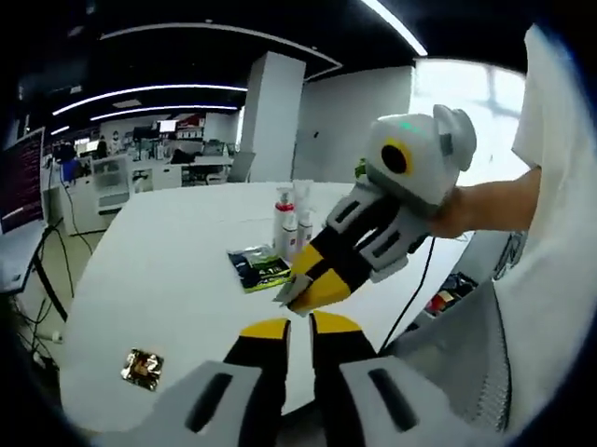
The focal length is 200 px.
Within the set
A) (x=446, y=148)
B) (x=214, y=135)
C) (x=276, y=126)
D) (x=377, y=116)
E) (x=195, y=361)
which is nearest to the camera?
(x=446, y=148)

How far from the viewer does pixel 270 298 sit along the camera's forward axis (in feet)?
1.147

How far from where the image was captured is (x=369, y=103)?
2.482 meters

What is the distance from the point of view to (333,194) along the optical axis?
119.8 cm

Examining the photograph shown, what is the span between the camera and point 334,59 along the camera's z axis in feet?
7.895

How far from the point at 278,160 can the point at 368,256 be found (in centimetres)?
313.7

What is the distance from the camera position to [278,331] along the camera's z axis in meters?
0.086

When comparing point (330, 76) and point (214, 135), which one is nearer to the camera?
point (330, 76)

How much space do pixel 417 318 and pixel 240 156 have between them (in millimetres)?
2282

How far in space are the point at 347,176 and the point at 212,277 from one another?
2.941 meters

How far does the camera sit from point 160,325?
0.752ft

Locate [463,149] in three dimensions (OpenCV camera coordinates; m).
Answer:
(0.100, -0.046, 0.084)

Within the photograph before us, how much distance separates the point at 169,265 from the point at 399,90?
3.097m

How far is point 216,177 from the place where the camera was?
8.672ft

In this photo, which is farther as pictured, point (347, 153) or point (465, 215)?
point (347, 153)

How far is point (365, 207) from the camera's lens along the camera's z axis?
155 mm

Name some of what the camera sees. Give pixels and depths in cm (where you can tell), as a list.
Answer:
- pump bottles [282,221]: 45.2 cm
- small gold packet [142,368]
- white table [168,280]: 33.0 cm
- green packet [257,267]: 42.2 cm

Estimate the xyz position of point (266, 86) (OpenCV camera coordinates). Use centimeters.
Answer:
(-53.8, -208.1, 241.2)
